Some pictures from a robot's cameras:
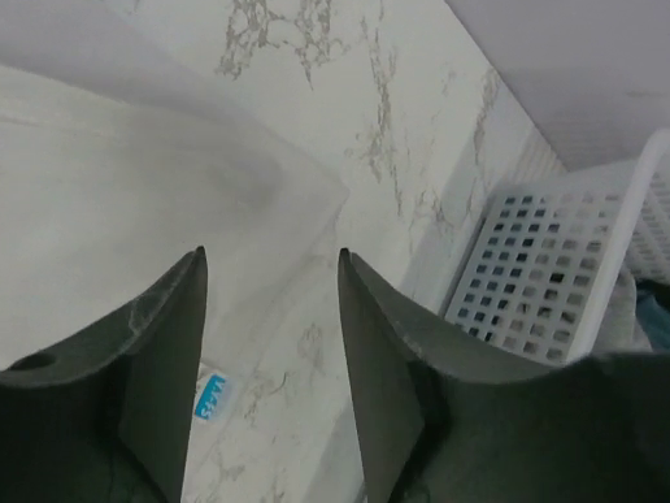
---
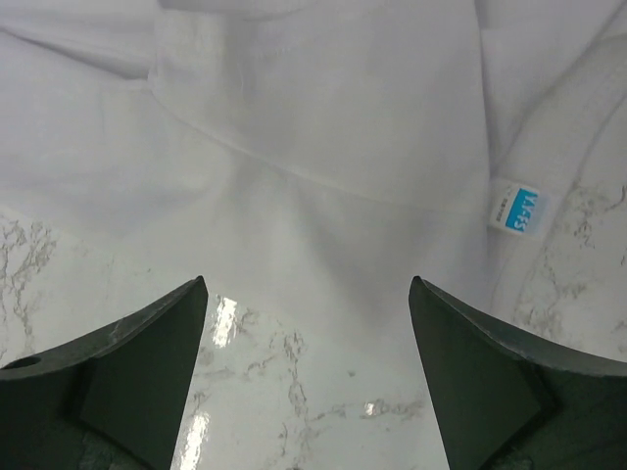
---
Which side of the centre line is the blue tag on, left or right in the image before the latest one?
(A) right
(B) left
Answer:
B
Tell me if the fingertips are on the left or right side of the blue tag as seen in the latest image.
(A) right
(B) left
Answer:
B
